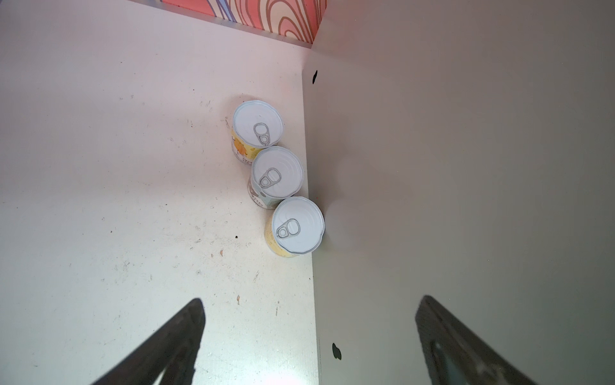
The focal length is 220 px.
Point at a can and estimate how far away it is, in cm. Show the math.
Pixel: (257, 119)
Endpoints: (236, 108), (267, 147)
Apparent size = √((267 − 236)² + (147 − 108)²) = 50 px
Real size ≈ 7.0 cm
Depth = focal length × real size ÷ apparent size = 220 × 7.0 ÷ 50 = 30.8 cm
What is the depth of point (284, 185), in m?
0.30
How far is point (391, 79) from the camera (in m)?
0.19
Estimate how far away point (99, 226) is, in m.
0.27
